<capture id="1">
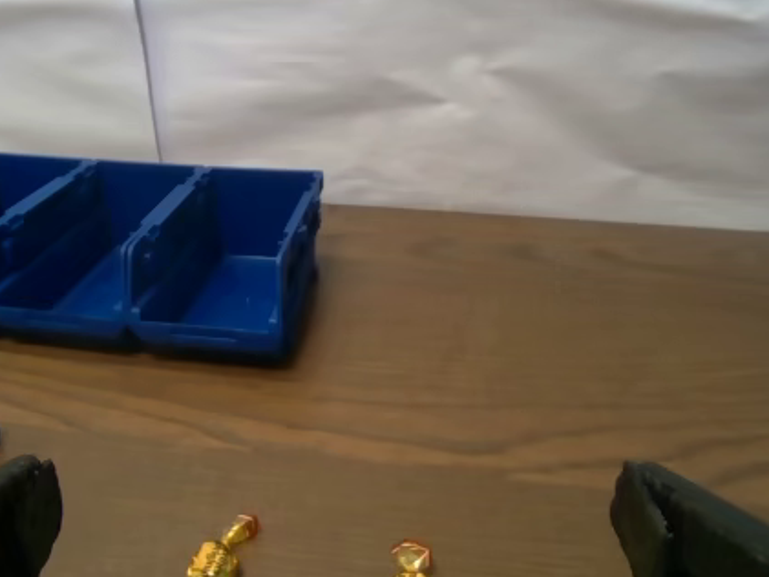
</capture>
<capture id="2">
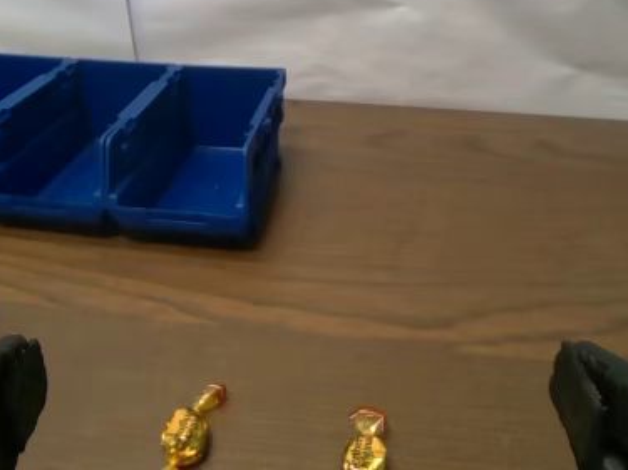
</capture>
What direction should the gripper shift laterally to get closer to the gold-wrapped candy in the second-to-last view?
left
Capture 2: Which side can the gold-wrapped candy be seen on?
left
